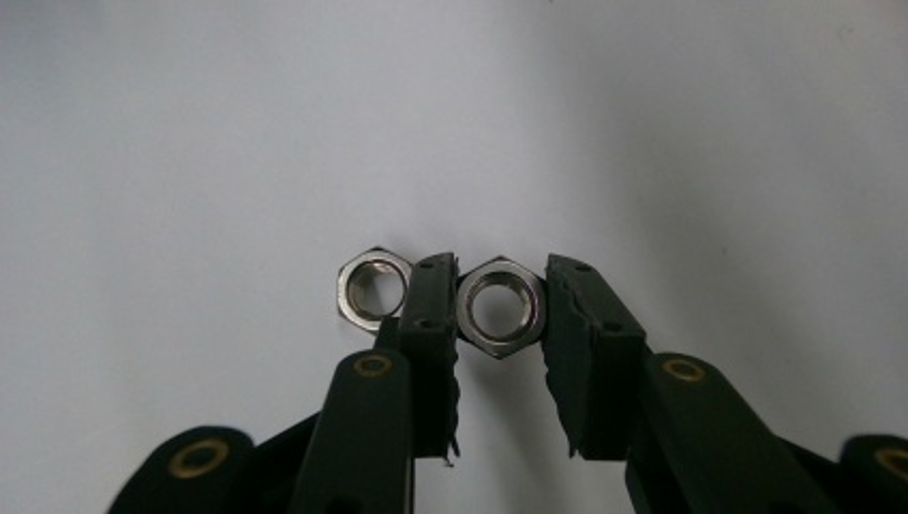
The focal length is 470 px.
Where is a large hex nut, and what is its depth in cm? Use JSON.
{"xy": [500, 273], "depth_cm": 10.2}
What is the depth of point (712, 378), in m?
0.068
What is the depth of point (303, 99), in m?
0.147
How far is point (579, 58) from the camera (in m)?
0.142
